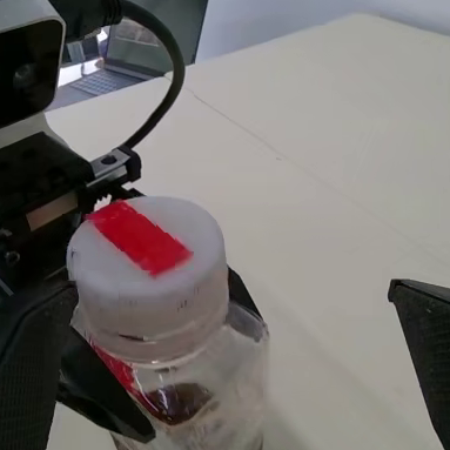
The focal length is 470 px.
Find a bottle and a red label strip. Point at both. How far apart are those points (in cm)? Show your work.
Bottle: pixel (155, 315), depth: about 11.1 cm
Red label strip: pixel (155, 252), depth: about 11.7 cm
Offset in the image plane: about 1.5 cm
Depth offset = 11.7 - 11.1 = 0.6 cm
Distance = sqrt(offset in the image plane^2 + depth offset^2) = sqrt(1.5^2 + 0.6^2) = 1.6 cm
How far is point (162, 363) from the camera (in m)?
0.123
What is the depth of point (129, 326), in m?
0.114
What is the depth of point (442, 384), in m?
0.083
